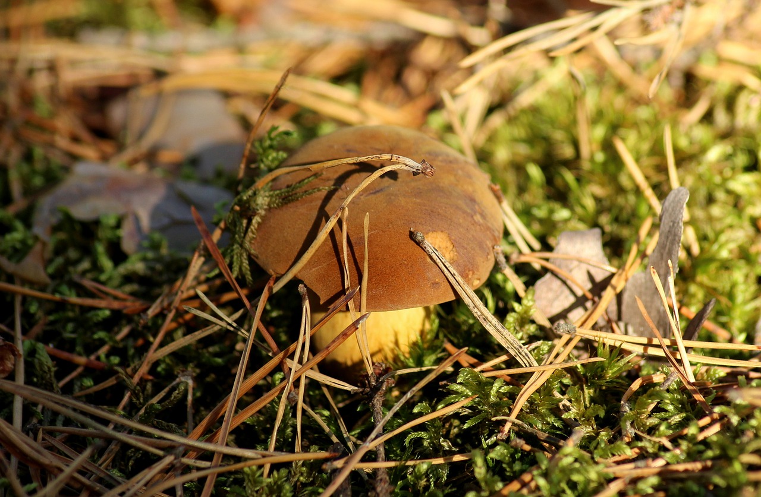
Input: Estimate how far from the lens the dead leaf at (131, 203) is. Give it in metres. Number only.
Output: 0.183
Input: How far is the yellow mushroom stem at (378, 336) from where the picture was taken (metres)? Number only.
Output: 0.143
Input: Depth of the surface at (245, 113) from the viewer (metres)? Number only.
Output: 0.243
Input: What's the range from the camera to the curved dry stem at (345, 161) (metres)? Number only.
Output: 0.134
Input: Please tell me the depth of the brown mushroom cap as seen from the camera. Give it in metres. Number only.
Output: 0.126
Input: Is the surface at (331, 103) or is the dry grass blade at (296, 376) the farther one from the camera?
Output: surface at (331, 103)
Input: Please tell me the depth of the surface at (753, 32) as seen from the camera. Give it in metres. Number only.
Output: 0.219
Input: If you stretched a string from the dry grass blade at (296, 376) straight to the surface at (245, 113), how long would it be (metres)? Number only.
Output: 0.139
